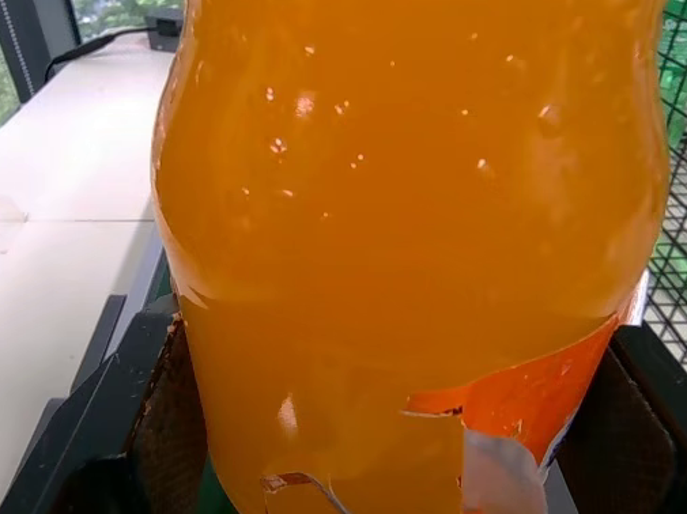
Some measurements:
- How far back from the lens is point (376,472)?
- 0.063 metres.
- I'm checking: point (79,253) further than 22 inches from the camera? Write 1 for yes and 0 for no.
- 0
